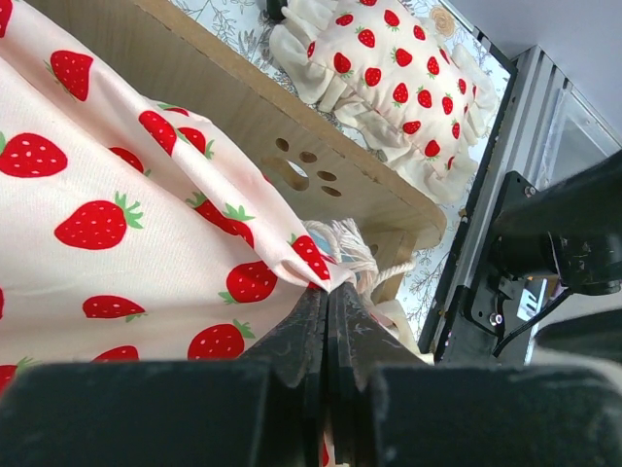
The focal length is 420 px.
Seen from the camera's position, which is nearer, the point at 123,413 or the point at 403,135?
the point at 123,413

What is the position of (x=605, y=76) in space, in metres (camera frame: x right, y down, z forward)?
(0.430, -0.229, 0.577)

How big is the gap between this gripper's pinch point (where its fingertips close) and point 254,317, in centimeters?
3.5

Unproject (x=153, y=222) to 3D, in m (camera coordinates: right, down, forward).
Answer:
(-0.058, -0.004, 0.158)

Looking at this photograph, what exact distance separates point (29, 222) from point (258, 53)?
0.284 meters

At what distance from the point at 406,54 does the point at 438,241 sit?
20.2 centimetres

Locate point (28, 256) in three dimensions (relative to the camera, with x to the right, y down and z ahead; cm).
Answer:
(-10.0, 0.8, 15.5)

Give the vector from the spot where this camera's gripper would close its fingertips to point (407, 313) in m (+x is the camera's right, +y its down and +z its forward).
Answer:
(0.089, 0.060, 0.262)

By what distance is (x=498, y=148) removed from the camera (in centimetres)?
51.9

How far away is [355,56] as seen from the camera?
0.360 meters

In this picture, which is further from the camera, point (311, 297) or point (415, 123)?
point (415, 123)

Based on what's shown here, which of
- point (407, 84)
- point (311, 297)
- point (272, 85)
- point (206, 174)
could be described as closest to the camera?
point (311, 297)

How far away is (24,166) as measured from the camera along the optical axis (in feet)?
0.501

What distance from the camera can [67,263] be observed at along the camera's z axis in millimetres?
156

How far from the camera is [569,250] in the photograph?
0.368m

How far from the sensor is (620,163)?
0.138 m

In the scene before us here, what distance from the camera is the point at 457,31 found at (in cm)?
50.6

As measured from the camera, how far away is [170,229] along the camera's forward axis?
0.520 feet

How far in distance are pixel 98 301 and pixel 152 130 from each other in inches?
2.59

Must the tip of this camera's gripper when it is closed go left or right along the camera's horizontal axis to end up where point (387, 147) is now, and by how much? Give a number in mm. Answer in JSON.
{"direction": "right", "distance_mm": 65}

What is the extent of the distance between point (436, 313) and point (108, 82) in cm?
37.6

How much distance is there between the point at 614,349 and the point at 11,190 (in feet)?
0.685

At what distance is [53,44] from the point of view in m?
0.161

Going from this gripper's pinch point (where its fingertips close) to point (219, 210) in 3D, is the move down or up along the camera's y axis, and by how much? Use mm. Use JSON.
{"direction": "up", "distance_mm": 28}

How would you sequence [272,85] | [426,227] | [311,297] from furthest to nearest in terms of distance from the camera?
[426,227]
[272,85]
[311,297]

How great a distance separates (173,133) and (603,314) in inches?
6.27
